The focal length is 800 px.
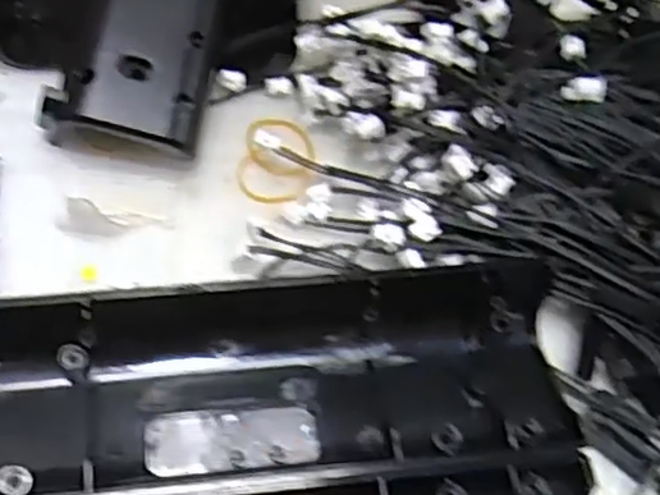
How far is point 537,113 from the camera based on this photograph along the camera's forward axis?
1.128 ft

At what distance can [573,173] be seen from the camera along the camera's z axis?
1.125 feet

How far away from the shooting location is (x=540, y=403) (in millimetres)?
304

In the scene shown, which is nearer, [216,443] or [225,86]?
[216,443]

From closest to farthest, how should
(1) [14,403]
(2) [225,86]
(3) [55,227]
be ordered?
1. (1) [14,403]
2. (3) [55,227]
3. (2) [225,86]

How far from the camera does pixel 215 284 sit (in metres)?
0.321

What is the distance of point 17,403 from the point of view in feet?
0.933

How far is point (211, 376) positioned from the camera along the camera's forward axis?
0.300 metres

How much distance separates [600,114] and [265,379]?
0.592 ft

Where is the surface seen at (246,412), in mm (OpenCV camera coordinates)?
(-32, 61, 295)

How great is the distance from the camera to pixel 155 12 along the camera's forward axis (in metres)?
0.336

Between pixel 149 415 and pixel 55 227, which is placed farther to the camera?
pixel 55 227

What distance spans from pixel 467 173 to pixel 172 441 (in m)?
0.157

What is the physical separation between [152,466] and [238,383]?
0.145 ft

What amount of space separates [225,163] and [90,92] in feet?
0.218

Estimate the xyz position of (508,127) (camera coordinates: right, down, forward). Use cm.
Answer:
(7.3, -5.0, 33.9)

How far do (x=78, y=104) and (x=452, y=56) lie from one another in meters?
0.157

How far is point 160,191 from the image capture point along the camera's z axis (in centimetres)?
34.0

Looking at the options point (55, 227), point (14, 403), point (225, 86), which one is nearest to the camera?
point (14, 403)

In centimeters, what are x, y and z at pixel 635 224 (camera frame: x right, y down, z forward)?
(12.3, -0.9, 34.0)

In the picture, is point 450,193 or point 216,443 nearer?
point 216,443

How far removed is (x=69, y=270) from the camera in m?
0.314

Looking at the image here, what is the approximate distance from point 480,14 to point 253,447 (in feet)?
0.665
